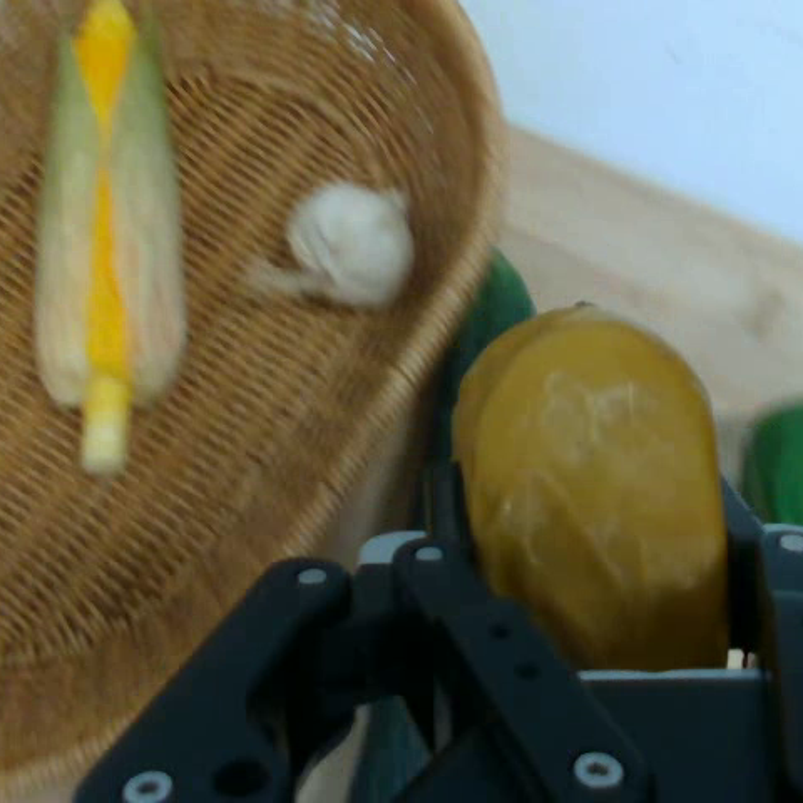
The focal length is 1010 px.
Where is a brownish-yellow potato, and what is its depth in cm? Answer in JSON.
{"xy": [594, 484], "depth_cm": 15.6}
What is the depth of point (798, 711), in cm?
10.1
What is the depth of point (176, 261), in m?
0.394
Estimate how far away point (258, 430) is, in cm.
40.5
